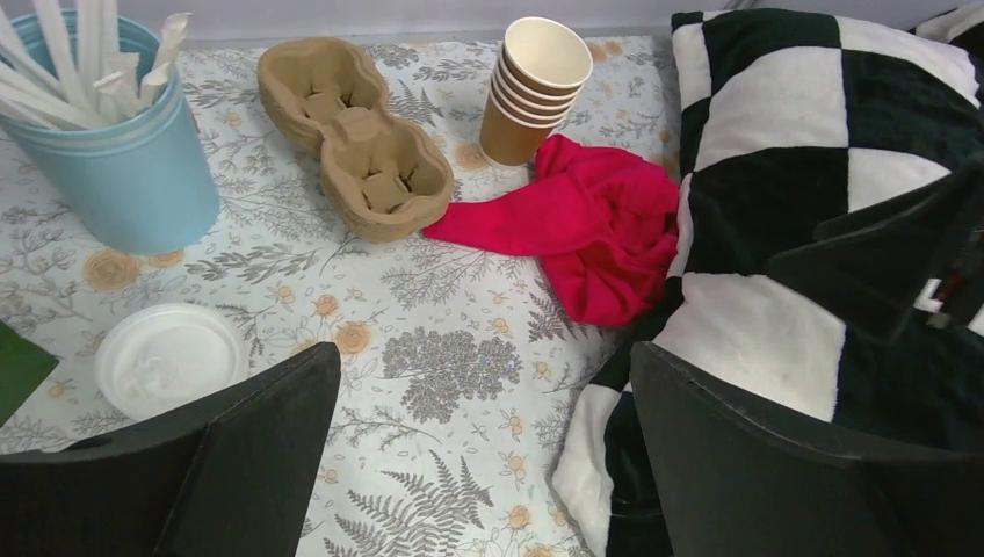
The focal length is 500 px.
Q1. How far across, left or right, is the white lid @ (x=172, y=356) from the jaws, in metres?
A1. 0.239 to the left

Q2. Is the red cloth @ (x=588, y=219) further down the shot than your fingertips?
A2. no

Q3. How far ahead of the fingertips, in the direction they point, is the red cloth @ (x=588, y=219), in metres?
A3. 0.311

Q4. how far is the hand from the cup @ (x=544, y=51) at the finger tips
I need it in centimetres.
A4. 41.9

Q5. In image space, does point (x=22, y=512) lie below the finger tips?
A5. yes

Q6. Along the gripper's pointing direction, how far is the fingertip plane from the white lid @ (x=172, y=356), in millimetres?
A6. 114

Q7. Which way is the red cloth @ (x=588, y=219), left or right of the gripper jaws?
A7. right

